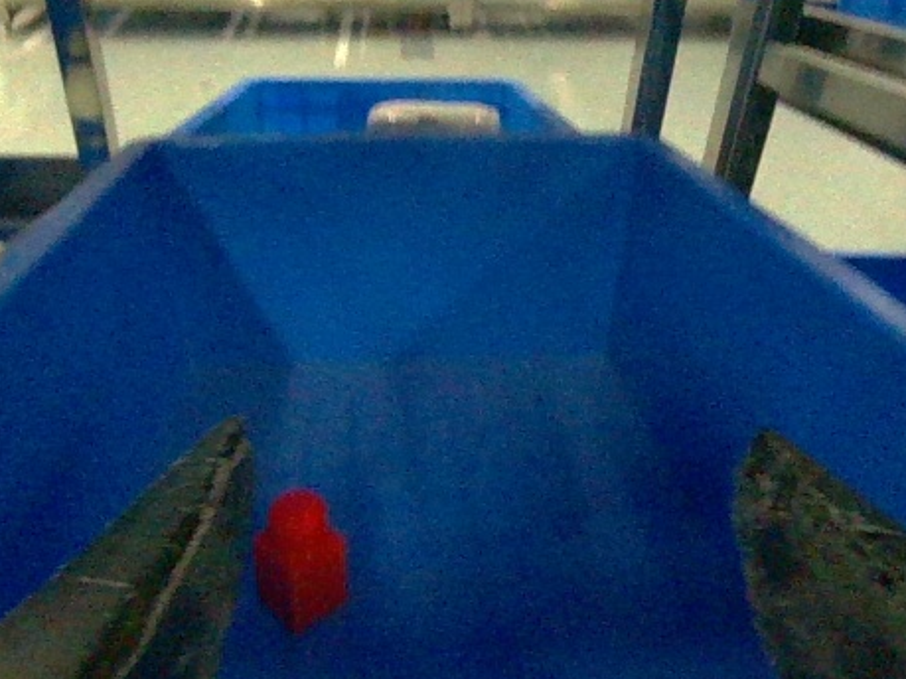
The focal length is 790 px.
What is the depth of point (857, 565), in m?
0.075
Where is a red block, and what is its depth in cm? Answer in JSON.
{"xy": [299, 551], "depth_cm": 34.2}
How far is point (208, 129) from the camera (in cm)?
71.3
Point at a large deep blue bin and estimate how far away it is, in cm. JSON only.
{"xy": [553, 443], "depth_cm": 50.0}
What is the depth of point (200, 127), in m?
0.697
